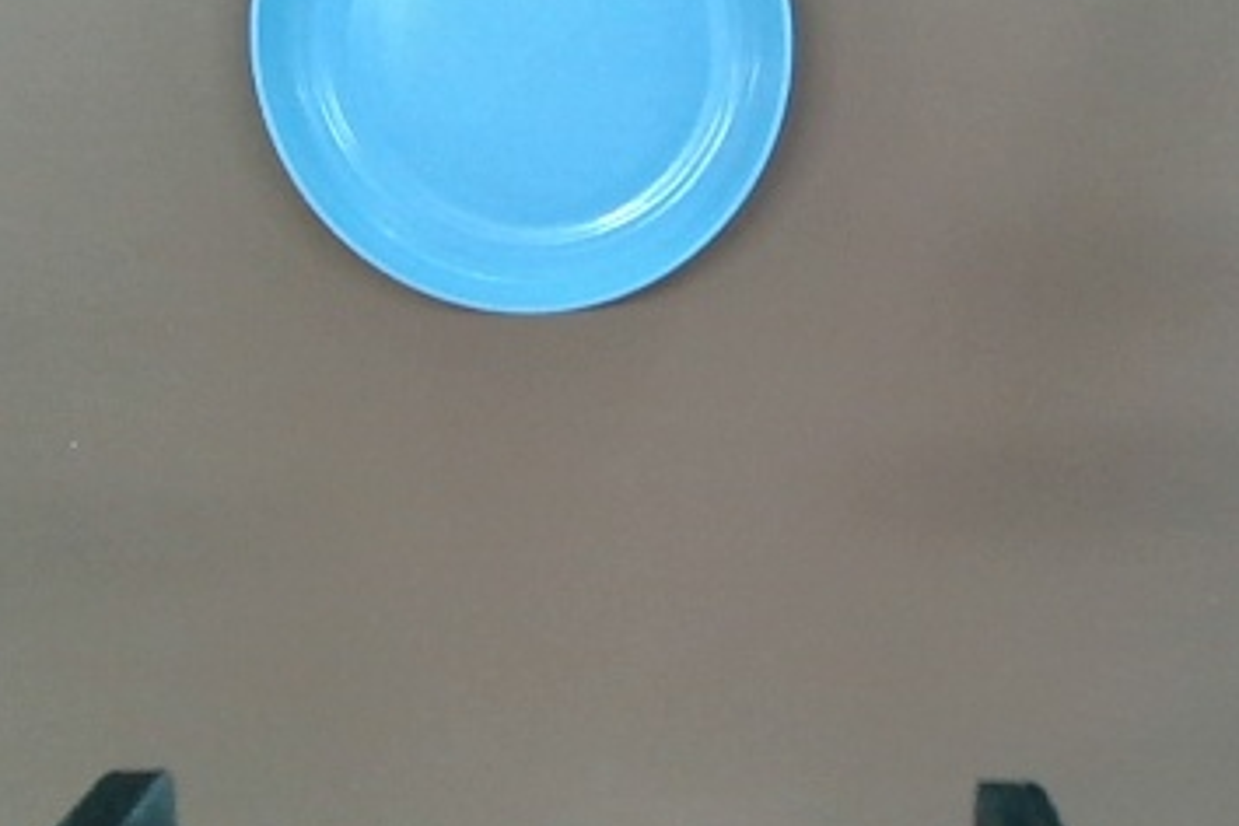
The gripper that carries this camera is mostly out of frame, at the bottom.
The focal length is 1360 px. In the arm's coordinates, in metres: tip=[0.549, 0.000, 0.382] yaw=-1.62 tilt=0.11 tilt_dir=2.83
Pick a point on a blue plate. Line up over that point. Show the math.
Blue plate: pixel (523, 8)
Spot straight below the gripper: (665, 270)
Offset right in the image ≈ -0.052 m
Offset up in the image ≈ 0.099 m
Image right, in the arm's axes = (cos(yaw), sin(yaw)) = (cos(-1.62), sin(-1.62)) = (-0.049, -0.999)
Image up, in the arm's axes = (-sin(yaw), cos(yaw)) = (0.999, -0.049)
Move = offset right · image right + offset up · image up = -0.052 · (-0.049, -0.999) + 0.099 · (0.999, -0.049) = (0.101, 0.047) m
Target = tip + move = (0.549, 0.000) + (0.101, 0.047) = (0.650, 0.047) m
Distance to move = √(0.101² + 0.047²) = 0.111 m
Already lined up (within 0.02 m)? 0.111 ≥ 0.02, so no
